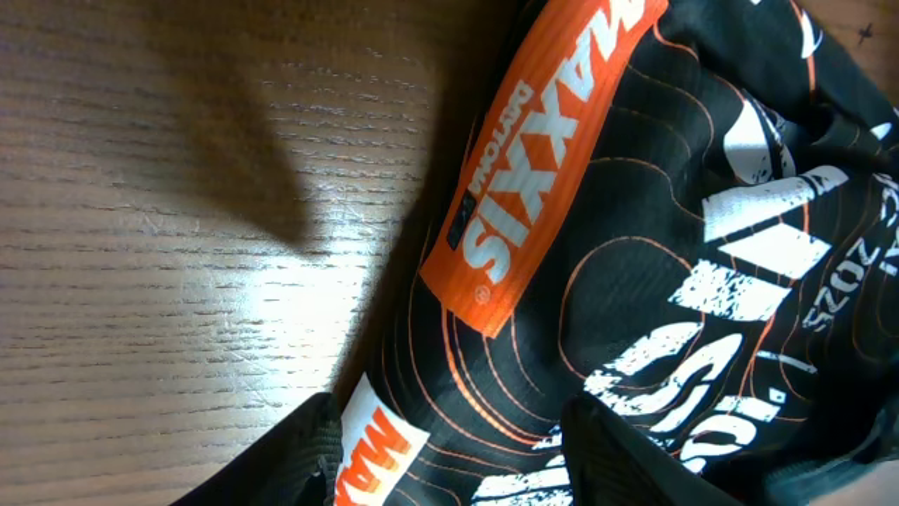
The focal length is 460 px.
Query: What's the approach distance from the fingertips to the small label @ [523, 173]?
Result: about 1.2 cm
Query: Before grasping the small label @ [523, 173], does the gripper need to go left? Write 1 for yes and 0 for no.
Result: 0
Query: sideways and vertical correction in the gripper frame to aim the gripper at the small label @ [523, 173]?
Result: 1.4 cm to the right and 4.8 cm up
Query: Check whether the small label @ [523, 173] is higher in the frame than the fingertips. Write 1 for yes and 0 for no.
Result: 1
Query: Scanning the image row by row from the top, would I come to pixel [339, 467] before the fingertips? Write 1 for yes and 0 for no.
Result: 0
